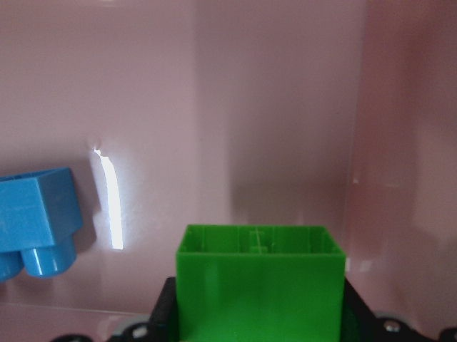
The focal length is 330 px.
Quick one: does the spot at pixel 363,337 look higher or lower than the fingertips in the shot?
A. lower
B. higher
A. lower
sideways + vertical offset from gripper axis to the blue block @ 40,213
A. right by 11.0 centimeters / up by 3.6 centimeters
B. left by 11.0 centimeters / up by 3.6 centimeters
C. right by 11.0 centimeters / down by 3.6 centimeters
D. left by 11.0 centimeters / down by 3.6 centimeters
B. left by 11.0 centimeters / up by 3.6 centimeters
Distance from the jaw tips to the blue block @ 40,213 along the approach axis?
1.4 centimeters
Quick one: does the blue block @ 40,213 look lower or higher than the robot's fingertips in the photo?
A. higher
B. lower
A. higher
